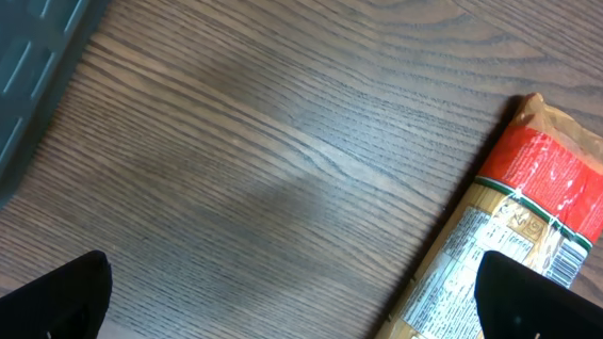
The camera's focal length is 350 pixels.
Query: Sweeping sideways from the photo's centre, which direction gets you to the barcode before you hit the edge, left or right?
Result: right
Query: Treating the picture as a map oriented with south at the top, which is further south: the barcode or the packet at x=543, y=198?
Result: the packet
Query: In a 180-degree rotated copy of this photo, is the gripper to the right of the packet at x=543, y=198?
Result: yes
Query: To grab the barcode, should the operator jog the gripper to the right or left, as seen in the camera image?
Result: right
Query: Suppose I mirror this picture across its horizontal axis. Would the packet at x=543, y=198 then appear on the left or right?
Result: right
